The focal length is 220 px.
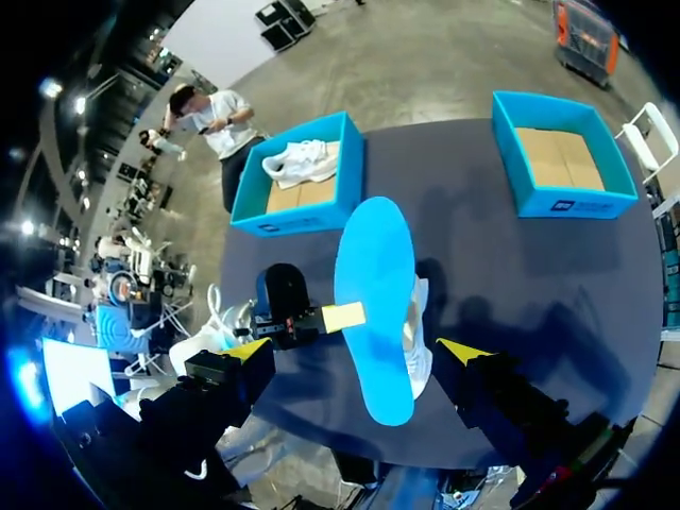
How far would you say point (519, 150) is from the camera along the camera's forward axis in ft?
1.079

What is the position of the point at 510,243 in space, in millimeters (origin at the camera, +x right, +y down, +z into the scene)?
(358, -40, 424)

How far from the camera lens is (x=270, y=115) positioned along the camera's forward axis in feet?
7.591

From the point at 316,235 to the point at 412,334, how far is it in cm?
39.4

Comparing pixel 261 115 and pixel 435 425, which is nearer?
pixel 435 425

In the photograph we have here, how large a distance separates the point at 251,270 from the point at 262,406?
0.475 metres

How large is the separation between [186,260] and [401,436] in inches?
124.92

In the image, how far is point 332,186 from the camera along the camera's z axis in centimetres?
64.0

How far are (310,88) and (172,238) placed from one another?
10.407 feet

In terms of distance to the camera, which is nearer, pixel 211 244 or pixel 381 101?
pixel 381 101

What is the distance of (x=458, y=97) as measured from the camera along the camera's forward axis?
1369mm

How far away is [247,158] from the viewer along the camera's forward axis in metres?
1.353

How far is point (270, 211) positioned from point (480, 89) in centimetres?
202.0

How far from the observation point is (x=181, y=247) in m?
2.617

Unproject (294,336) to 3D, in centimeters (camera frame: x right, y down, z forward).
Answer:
(-7.0, 8.8, 24.5)

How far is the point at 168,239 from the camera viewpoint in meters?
2.949

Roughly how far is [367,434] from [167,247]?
4.157 metres

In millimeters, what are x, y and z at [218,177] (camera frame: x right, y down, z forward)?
(-1864, -1138, 2492)

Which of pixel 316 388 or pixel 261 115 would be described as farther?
pixel 261 115

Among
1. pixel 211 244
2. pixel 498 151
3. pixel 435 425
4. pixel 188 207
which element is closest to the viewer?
pixel 435 425

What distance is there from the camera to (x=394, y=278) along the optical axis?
20.4 cm

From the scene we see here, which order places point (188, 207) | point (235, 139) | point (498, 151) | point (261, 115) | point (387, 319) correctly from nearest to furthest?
point (387, 319), point (498, 151), point (235, 139), point (261, 115), point (188, 207)

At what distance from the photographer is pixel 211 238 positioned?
7.314 ft
